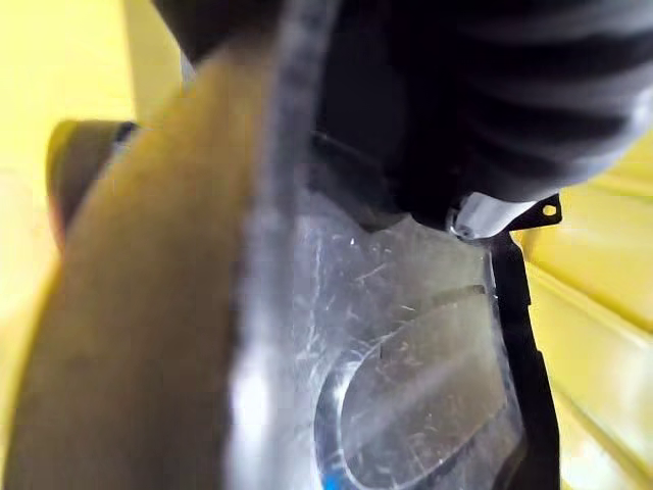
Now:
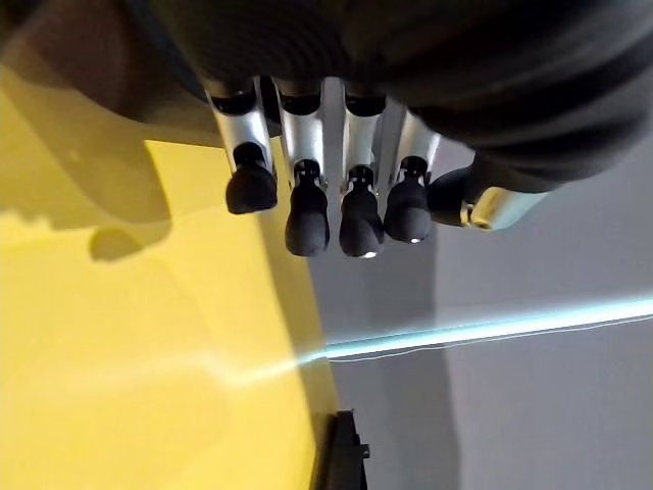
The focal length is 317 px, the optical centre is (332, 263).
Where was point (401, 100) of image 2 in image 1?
on the gripper
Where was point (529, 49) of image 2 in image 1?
on the gripper
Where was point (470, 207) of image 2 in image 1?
on the gripper
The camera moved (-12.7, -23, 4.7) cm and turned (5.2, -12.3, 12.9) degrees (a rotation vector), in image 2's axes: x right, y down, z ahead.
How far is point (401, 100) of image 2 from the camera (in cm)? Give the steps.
Match in image 1: it moves with the camera, so can't triangulate
Depth by eye: about 6.0 cm
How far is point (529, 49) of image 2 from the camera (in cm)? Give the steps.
Match in image 1: it moves with the camera, so can't triangulate
Depth by eye: about 4.3 cm
